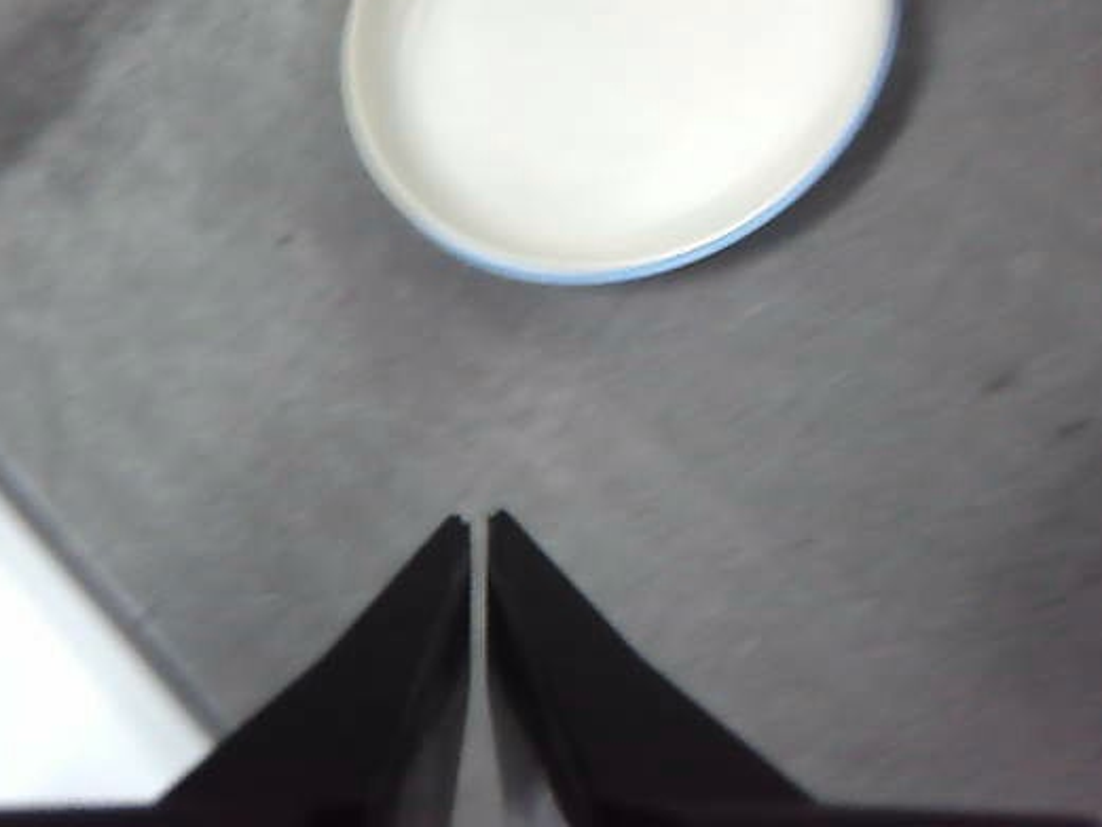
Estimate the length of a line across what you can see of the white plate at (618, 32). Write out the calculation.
Real span ~ 20.8 cm
Opposite edges: (343, 47), (891, 47)
Span in pixels = 891 - 343 = 548 px
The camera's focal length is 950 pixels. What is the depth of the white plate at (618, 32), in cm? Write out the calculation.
Depth = focal length * real span / span in pixels = 950 * 20.8 / 548 = 36.1 cm
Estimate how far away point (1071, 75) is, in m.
0.328
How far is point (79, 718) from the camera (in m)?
0.368
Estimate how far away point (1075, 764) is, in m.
0.267
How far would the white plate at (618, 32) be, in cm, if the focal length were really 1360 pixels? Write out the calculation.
Depth = focal length * real span / span in pixels = 1360 * 20.8 / 548 = 51.6 cm
